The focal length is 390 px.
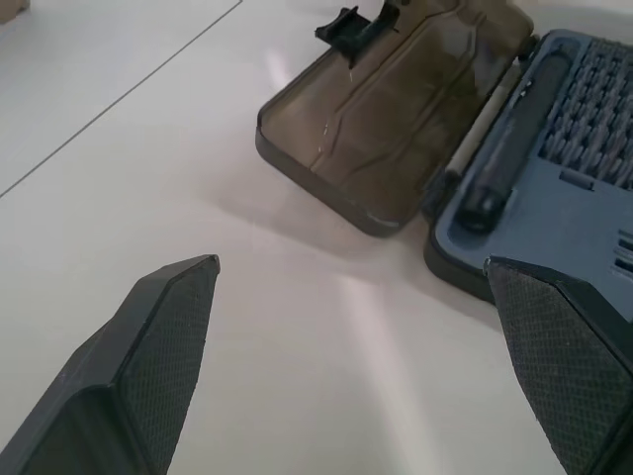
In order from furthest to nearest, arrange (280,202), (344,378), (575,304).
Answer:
1. (280,202)
2. (344,378)
3. (575,304)

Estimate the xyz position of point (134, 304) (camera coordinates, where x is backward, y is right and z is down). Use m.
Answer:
(-0.071, -0.033, 0.012)

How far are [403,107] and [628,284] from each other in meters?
0.130

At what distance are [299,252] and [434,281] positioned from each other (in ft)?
0.198

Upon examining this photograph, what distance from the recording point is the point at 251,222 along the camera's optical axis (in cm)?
18.4

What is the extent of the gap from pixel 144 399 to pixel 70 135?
0.706 ft

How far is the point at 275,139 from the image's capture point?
7.40 inches

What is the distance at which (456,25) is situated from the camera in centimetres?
24.0

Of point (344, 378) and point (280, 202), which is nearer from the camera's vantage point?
point (344, 378)

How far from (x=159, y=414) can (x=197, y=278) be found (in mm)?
30

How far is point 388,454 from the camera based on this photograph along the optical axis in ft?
0.426

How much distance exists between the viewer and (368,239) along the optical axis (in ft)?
0.586

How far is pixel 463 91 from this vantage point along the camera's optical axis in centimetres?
21.9

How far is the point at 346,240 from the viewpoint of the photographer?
0.178 meters

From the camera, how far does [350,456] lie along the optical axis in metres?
0.129

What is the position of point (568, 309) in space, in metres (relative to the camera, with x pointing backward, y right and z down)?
(-0.069, 0.045, 0.013)

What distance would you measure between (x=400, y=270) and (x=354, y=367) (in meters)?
0.048

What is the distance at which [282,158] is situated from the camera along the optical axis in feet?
0.617

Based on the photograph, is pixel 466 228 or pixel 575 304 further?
pixel 466 228

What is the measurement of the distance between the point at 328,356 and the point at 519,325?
0.079 metres

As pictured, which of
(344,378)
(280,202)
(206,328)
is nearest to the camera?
(206,328)

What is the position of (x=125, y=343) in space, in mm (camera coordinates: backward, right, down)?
(-62, -30, 17)

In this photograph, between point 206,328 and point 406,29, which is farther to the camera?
point 406,29
